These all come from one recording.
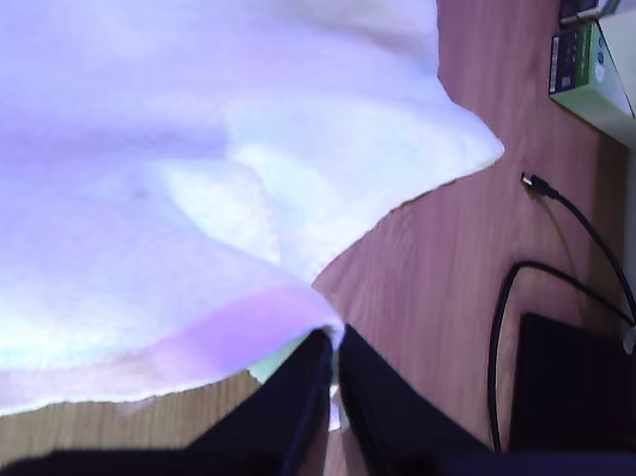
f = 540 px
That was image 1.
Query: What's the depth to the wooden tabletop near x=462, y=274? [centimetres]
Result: 31.7 cm
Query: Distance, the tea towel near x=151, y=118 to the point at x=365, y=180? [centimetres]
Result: 9.8 cm
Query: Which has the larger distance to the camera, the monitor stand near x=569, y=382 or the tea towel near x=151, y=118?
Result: The monitor stand
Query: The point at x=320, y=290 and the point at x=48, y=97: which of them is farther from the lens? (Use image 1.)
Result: The point at x=320, y=290
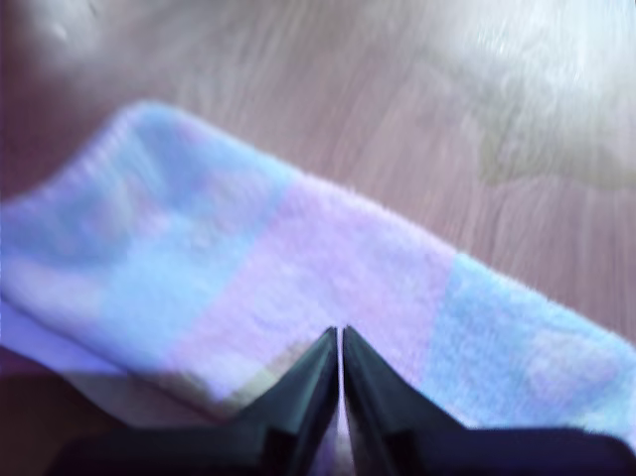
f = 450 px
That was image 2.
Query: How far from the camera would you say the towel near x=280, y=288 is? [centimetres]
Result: 17.7 cm
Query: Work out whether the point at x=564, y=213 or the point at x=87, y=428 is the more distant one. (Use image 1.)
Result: The point at x=564, y=213
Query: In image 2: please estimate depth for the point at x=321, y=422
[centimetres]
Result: 9.6 cm
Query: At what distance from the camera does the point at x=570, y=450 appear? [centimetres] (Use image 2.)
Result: 5.3 cm
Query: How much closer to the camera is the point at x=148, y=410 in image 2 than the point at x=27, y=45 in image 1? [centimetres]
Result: 2.5 cm
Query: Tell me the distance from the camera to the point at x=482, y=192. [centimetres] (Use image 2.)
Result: 24.9 cm
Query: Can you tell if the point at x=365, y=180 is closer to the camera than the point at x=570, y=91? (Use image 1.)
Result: Yes
